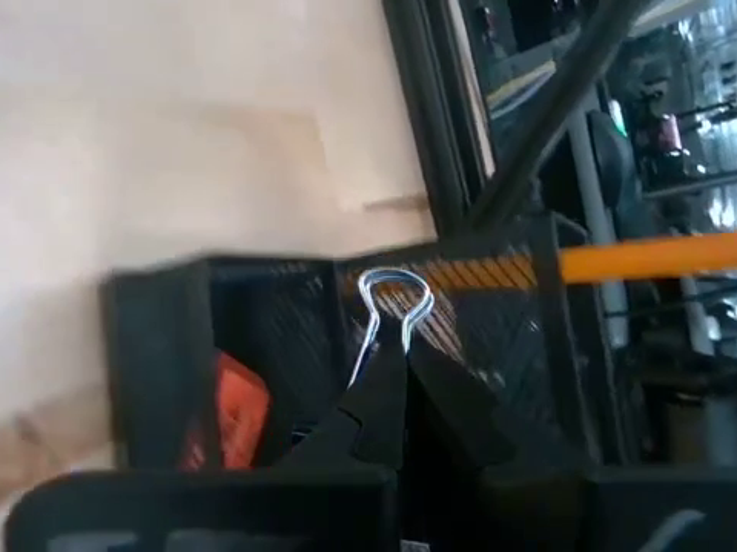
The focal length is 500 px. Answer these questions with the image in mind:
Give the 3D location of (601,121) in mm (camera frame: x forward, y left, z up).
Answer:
(574, -268, 178)

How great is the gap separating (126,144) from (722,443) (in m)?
0.31

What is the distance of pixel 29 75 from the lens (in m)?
0.12

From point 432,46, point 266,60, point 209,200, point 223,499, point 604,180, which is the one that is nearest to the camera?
point 223,499

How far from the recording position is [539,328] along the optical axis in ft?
0.39

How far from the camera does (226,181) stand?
168mm

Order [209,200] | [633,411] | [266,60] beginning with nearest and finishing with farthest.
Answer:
[209,200]
[266,60]
[633,411]

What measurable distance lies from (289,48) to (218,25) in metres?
0.04

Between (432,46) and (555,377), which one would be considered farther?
(432,46)

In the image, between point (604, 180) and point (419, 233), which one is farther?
point (604, 180)

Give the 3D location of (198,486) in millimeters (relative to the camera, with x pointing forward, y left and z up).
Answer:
(35, 12, -15)

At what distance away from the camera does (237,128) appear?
17.6 cm

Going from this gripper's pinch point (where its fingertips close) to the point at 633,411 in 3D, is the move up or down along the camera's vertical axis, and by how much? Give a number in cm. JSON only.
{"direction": "down", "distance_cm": 6.0}

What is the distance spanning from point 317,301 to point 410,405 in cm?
6.6

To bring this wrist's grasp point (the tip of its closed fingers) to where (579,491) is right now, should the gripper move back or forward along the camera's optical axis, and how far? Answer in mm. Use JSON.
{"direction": "back", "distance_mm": 71}

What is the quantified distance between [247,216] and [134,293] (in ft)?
0.21

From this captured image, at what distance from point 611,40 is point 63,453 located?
0.948ft

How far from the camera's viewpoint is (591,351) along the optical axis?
15.2cm

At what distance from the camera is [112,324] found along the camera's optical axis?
122 millimetres

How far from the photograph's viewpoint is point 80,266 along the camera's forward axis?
0.12m

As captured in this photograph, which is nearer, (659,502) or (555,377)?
(659,502)

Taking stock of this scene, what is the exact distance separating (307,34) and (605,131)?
461mm

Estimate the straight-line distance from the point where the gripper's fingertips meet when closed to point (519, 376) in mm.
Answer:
30

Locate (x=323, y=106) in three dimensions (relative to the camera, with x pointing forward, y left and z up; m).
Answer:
(0.228, 0.021, 0.078)

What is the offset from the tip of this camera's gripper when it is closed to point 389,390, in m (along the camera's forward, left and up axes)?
(-0.028, 0.006, 0.000)

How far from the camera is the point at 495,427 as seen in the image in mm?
68

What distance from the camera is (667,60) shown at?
3084 millimetres
